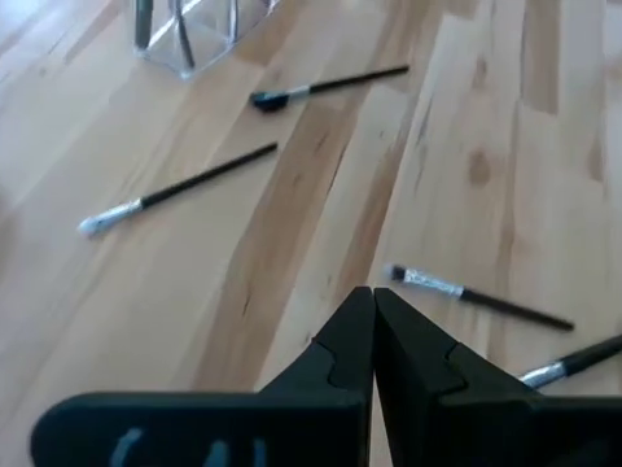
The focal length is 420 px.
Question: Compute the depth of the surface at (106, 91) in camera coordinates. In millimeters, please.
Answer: 301 mm.

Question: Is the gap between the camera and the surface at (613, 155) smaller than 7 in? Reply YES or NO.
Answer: NO.

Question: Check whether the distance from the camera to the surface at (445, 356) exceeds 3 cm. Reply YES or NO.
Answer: YES.

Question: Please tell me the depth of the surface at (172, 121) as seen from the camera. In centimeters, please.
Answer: 29.6 cm.

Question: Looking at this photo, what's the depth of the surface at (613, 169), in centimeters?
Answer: 32.9 cm.

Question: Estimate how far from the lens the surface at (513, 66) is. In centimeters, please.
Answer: 37.4 cm.

